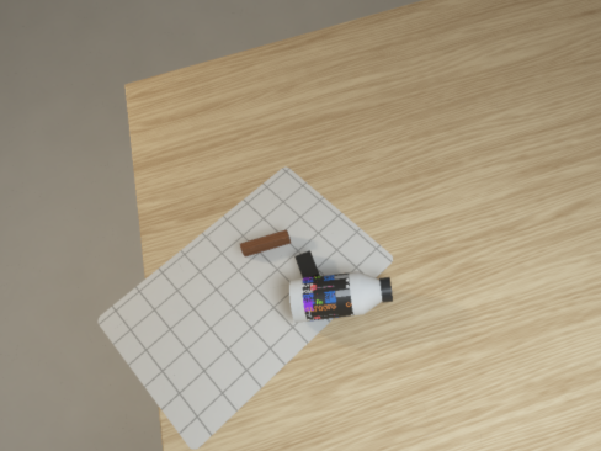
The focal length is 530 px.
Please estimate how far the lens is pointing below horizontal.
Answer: 59°
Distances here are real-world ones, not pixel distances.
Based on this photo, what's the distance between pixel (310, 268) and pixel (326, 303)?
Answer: 7 cm
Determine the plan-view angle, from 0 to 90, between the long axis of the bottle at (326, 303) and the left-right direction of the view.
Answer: 3°
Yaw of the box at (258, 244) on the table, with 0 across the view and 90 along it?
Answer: 13°
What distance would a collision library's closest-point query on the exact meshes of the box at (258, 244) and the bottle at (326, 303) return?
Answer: 7 cm
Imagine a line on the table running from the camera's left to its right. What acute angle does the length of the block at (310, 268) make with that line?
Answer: 72°
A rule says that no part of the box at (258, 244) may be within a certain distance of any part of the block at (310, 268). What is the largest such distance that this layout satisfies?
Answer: 3 cm
